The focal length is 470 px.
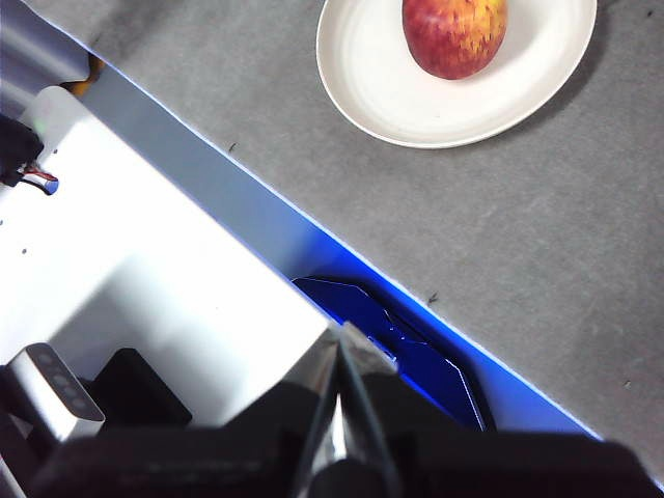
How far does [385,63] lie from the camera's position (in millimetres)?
377

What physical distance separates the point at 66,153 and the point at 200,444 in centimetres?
50.4

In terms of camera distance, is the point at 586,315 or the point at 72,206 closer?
the point at 586,315

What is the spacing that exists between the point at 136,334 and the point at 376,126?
0.862ft

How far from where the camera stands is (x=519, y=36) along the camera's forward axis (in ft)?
1.138

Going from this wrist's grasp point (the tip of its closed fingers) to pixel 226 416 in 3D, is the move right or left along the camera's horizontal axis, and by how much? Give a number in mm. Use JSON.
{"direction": "left", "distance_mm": 86}

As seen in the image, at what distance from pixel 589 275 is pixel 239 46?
1.142ft

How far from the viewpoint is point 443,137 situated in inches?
13.62

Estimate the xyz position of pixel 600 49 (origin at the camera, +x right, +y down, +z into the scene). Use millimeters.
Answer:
(182, -139, 328)

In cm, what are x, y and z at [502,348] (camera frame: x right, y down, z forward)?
(10.6, 6.6, 30.8)

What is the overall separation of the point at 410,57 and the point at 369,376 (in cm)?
32.9

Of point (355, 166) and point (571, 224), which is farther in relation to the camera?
point (355, 166)

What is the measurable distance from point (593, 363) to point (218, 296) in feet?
0.895

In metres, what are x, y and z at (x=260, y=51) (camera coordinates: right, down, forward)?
(-0.071, -0.176, 0.421)

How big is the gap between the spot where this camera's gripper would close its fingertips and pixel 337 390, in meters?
0.020

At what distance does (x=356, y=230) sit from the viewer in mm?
357

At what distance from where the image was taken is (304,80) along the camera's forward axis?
40.1 centimetres

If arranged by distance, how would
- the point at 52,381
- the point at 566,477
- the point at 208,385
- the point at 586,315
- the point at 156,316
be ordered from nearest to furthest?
the point at 566,477 → the point at 586,315 → the point at 52,381 → the point at 208,385 → the point at 156,316

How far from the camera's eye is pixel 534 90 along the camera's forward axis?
33.0 cm

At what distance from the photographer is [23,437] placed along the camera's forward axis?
302mm

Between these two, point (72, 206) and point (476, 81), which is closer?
point (476, 81)

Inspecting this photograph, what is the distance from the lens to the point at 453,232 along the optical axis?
334 mm

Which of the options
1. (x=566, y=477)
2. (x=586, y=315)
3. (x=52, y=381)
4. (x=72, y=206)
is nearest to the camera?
(x=566, y=477)

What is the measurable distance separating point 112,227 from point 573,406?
39.5 cm

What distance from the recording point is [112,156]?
1.474ft

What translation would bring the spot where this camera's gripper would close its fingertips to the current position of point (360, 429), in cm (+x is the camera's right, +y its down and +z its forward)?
(0.4, 1.1, -3.9)

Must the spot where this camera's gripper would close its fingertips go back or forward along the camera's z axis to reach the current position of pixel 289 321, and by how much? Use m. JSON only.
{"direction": "forward", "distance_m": 0.224}
